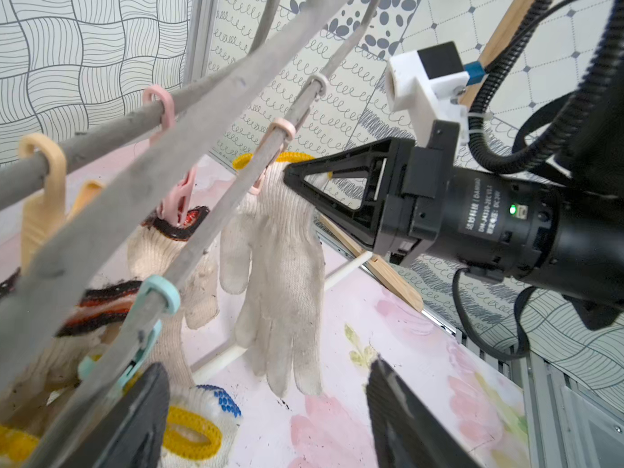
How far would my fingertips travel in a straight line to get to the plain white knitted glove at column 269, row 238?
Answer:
About 5.8 inches.
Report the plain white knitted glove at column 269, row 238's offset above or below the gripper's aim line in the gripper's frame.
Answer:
Down 1.6 inches.
